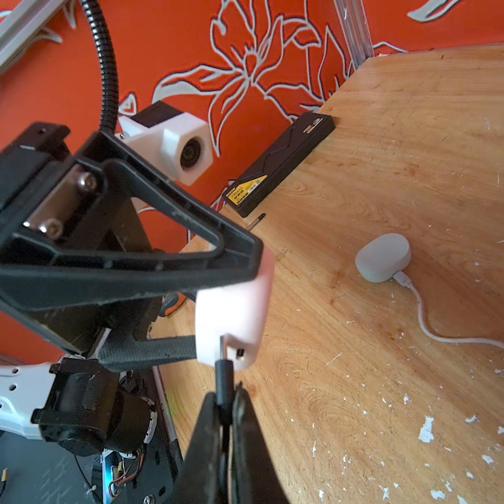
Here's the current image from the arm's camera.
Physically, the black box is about 25.4 cm in length.
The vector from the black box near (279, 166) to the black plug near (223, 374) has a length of 50.8 cm.
